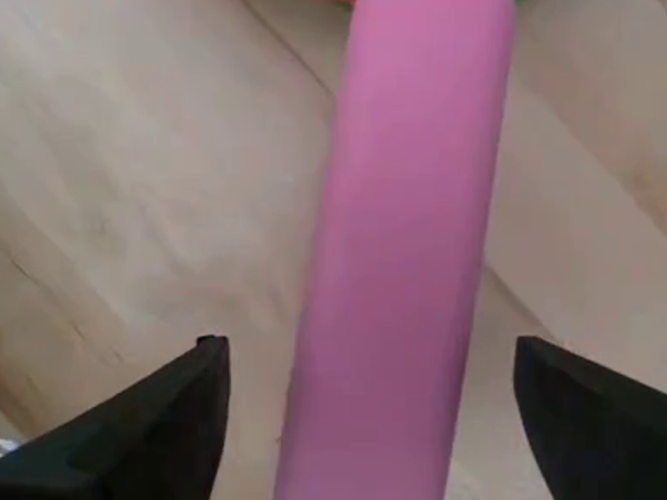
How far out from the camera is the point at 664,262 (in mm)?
168

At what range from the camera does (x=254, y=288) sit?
6.55 inches

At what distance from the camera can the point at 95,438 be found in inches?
2.55

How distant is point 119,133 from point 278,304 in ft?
0.230

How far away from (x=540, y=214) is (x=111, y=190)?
5.08 inches

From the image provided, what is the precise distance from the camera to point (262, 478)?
0.164 m

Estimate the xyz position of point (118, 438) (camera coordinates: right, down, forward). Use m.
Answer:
(-0.026, 0.022, 0.065)

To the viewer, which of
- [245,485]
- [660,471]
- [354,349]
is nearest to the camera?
[660,471]

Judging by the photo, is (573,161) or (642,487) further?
(573,161)

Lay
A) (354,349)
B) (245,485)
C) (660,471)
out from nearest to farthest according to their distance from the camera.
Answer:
(660,471), (354,349), (245,485)

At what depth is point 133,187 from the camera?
16.7cm

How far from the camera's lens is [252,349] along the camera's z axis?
16.6cm

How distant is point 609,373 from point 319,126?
0.109 meters

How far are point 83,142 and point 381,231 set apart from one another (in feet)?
0.390

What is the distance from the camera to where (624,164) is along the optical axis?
0.555 ft

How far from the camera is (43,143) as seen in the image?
0.167m

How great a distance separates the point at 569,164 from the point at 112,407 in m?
0.146

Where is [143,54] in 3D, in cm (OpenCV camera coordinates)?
(-5.7, -5.9, 16.9)

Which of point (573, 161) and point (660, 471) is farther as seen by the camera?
point (573, 161)

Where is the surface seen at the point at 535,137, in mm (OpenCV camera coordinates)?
(61, -34, 169)

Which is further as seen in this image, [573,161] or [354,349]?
[573,161]

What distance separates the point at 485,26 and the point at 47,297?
14.3 centimetres

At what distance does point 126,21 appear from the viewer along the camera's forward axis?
16.9 centimetres
